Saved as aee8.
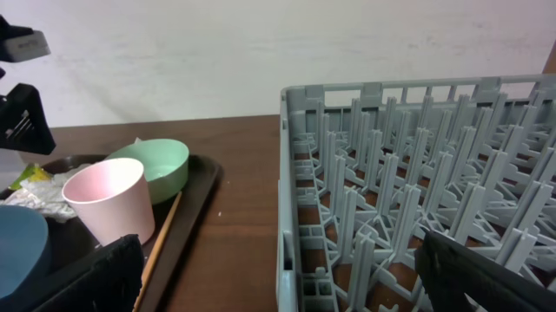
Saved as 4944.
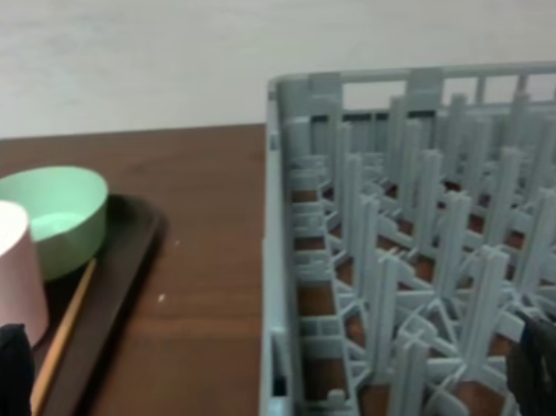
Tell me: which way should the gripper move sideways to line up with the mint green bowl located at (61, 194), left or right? left
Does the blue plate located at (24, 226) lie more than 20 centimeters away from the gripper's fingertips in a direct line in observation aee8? yep
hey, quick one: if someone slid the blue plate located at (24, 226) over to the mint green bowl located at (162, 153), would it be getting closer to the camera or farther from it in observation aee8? farther
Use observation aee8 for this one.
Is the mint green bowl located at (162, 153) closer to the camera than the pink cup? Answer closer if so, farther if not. farther
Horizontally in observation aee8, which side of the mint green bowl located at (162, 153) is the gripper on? right
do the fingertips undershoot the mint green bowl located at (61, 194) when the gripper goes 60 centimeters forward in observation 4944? nope
